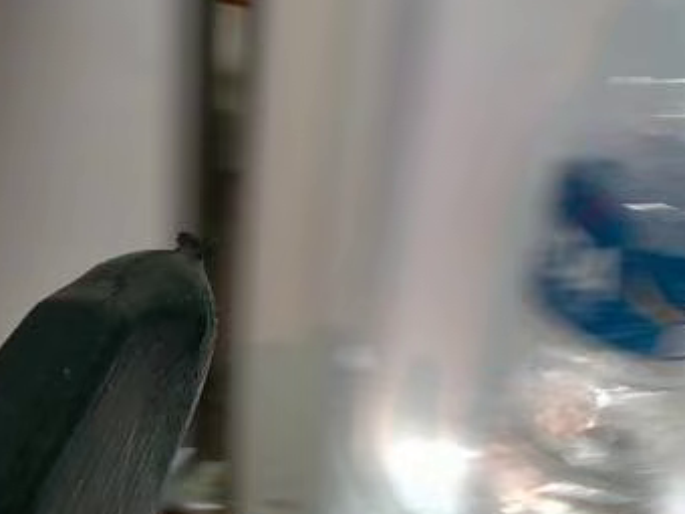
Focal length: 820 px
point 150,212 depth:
32.9 cm
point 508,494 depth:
27.7 cm
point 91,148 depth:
32.8 cm
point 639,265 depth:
20.7 cm
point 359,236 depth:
29.6 cm
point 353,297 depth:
30.2 cm
